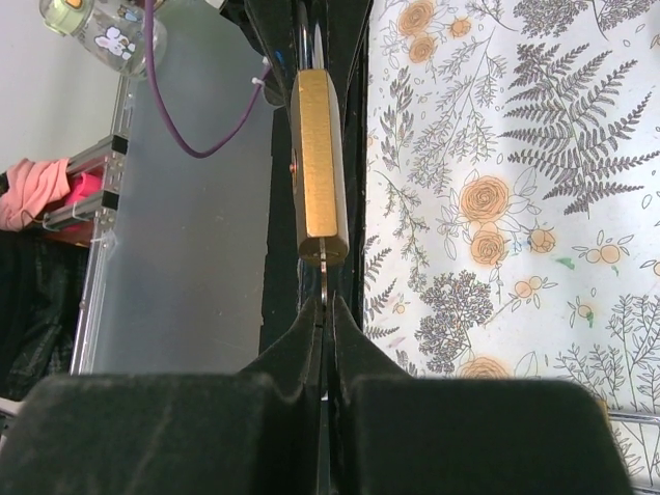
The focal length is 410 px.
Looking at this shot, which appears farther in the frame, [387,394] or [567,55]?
[567,55]

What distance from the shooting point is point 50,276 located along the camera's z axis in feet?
2.85

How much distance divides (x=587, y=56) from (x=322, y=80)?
0.29 meters

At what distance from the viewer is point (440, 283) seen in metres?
0.34

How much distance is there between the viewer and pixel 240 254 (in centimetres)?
50.2

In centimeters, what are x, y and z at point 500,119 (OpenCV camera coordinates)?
(14.4, -10.7, 34.2)

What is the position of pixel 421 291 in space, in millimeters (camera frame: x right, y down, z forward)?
(79, 37, 350)

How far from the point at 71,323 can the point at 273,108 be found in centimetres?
67.9

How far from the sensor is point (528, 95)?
0.33 m

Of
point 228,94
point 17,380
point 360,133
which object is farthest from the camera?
point 17,380

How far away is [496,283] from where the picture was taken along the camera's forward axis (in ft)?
1.04

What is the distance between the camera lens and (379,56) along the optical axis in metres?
0.43

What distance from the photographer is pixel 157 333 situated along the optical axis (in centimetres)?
57.1

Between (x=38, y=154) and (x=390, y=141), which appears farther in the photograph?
(x=38, y=154)

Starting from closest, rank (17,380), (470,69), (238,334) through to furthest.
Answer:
(470,69)
(238,334)
(17,380)

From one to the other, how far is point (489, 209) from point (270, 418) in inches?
12.79

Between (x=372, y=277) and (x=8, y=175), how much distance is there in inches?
33.85

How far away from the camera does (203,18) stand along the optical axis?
683mm

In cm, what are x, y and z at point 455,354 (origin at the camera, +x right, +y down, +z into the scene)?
(10.0, 8.5, 32.3)

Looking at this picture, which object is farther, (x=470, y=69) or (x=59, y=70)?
(x=59, y=70)

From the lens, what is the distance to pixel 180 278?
56.6cm

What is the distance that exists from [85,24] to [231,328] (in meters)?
0.56

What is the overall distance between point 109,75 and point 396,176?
230.9 cm
